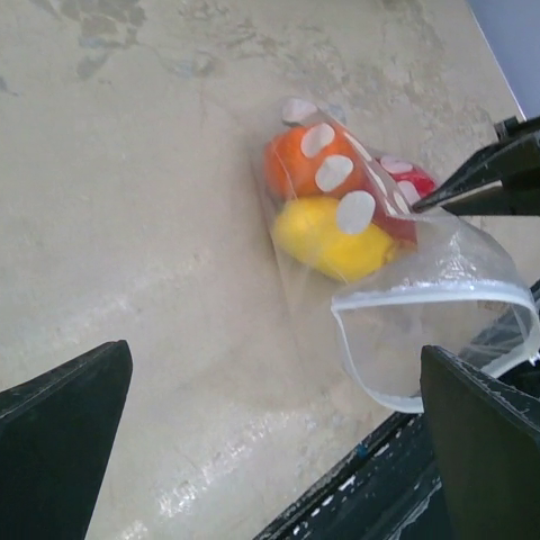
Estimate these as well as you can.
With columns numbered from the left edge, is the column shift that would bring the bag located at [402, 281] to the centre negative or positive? negative
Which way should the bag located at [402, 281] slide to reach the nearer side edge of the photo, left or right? right
